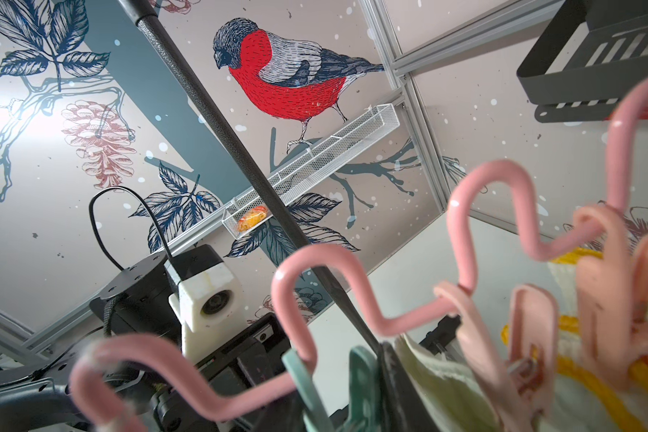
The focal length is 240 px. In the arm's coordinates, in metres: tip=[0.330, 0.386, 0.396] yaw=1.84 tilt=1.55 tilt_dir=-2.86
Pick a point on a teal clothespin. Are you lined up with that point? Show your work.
Teal clothespin: at (304, 383)
Going straight down, the gripper lands at: (344, 351)
Gap right in the picture ≈ -0.004 m
Gap up in the picture ≈ -0.019 m
Picture right, in the arm's axes = (cos(yaw), sin(yaw)) = (cos(1.84), sin(1.84)) = (-0.266, 0.964)
Picture up, in the arm's axes = (-sin(yaw), cos(yaw)) = (-0.964, -0.266)
Move = gap right × picture right + gap up × picture up = -0.004 × (-0.266, 0.964) + (-0.019) × (-0.964, -0.266) = (0.019, 0.001) m
Goal = tip + move = (0.330, 0.386) + (0.019, 0.001) = (0.349, 0.387) m
Distance to move = √(0.019² + 0.001²) = 0.019 m
Lined up (within 0.02 m)? 0.019 < 0.02, so yes
